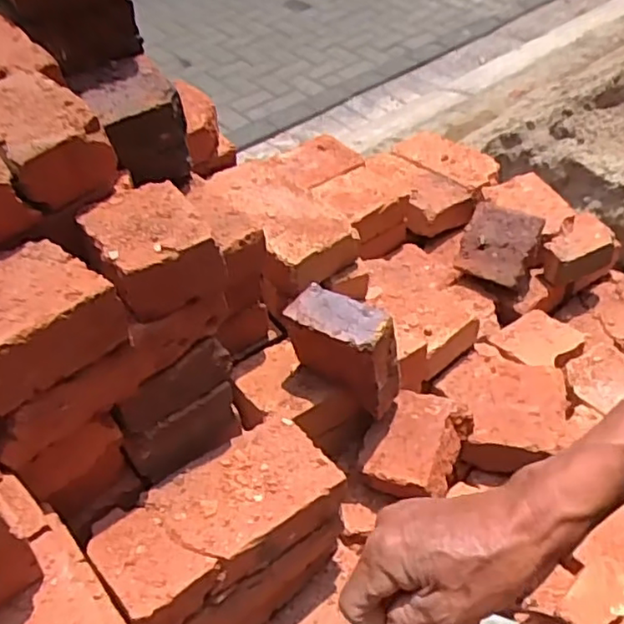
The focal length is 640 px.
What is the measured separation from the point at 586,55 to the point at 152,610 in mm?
2648

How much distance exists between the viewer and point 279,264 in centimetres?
64.5

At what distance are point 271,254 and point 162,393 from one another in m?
0.212

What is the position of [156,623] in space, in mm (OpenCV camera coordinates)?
(-108, 216, 442)

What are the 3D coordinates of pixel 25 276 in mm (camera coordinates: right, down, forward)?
(-189, -23, 421)

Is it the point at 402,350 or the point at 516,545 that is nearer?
the point at 516,545

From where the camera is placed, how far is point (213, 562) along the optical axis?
46.3 centimetres

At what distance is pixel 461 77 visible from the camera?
2.557m

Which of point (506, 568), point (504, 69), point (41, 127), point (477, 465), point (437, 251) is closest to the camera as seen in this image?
point (506, 568)

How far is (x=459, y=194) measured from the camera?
36.85 inches

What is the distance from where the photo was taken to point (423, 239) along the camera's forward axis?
0.935 m

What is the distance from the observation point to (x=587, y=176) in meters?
1.406

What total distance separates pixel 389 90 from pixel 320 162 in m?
1.677

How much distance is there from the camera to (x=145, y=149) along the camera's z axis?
583mm

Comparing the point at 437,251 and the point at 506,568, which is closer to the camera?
the point at 506,568

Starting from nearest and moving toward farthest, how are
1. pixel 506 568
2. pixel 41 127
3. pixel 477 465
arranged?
pixel 506 568, pixel 41 127, pixel 477 465

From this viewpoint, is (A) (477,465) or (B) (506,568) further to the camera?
(A) (477,465)

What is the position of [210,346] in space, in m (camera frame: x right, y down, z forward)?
(-0.081, 0.027, 0.507)

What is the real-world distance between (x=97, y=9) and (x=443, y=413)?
1.590ft

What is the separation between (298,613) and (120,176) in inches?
16.67

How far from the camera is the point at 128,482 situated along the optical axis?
0.520 meters

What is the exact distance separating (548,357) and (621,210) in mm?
769

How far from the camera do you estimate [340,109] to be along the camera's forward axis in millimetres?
2397
